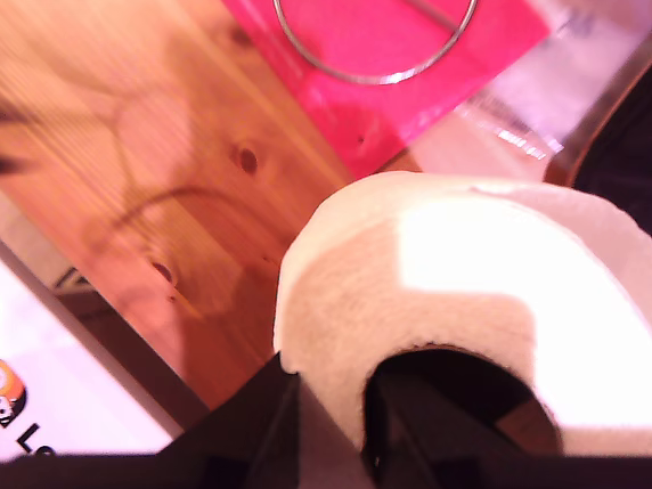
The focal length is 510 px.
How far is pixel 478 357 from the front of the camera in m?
0.09

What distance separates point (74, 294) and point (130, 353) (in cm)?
5.7

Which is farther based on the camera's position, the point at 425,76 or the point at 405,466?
the point at 425,76

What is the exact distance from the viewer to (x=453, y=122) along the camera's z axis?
0.34 m

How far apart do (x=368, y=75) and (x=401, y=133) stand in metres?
0.04

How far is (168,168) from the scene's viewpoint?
35.5 cm

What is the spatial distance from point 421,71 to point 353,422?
0.29 meters

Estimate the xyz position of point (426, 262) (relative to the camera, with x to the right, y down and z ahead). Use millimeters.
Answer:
(18, 3, 91)

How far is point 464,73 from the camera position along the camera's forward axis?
0.34 metres

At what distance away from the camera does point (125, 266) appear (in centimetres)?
36.1

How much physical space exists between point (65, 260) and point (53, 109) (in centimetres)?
10.3

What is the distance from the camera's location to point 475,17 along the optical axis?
334mm

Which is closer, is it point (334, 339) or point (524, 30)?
point (334, 339)

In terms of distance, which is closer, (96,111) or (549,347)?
(549,347)

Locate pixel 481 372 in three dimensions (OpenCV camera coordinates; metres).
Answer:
(0.028, 0.023, 0.095)

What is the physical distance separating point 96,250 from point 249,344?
125 mm

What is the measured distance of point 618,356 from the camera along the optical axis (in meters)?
0.09

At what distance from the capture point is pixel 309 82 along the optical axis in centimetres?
34.4

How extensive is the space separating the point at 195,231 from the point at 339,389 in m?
0.28

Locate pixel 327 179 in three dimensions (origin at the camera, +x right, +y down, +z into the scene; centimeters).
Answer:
(0.1, -4.4, 35.0)

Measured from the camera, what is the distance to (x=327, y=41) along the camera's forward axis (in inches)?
13.41
